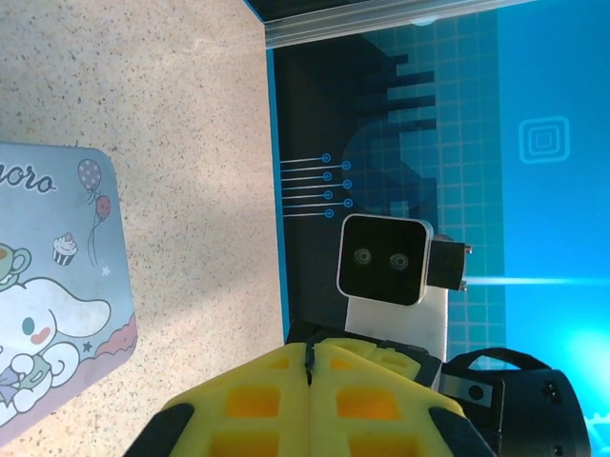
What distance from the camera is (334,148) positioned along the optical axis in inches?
28.91

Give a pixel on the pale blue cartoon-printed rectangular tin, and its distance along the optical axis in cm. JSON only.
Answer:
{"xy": [52, 305], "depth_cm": 18.0}

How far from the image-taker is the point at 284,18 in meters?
0.703

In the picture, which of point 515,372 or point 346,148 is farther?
point 346,148

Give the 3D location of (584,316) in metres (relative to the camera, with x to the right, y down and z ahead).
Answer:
(0.483, 0.153, 0.634)

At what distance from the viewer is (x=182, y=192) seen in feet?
1.366

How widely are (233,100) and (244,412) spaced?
539mm

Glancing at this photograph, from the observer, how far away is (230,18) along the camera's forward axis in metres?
0.550

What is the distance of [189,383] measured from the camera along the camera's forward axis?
0.412m

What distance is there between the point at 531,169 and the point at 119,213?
663mm

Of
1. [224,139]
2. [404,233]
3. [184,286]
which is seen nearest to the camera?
[404,233]

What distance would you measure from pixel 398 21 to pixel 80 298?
695 millimetres

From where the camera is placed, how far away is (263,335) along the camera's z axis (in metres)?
0.622

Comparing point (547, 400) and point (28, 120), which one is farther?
point (28, 120)

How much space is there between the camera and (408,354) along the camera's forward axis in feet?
0.491

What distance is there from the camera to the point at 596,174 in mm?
614

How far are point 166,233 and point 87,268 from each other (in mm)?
188

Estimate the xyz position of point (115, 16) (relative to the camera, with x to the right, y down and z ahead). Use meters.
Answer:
(-0.169, -0.190, 0.329)
